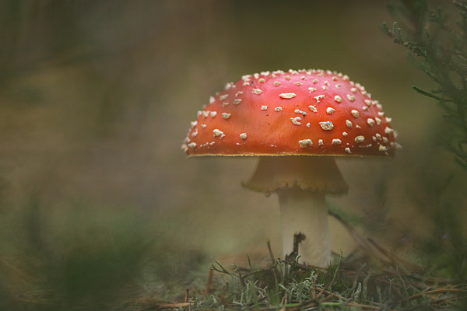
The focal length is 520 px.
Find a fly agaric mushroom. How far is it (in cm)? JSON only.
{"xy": [293, 135], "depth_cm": 24.0}
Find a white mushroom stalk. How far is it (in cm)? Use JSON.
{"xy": [301, 200], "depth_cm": 28.2}
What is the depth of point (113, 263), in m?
0.137
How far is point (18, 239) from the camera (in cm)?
14.4
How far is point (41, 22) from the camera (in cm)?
19.7
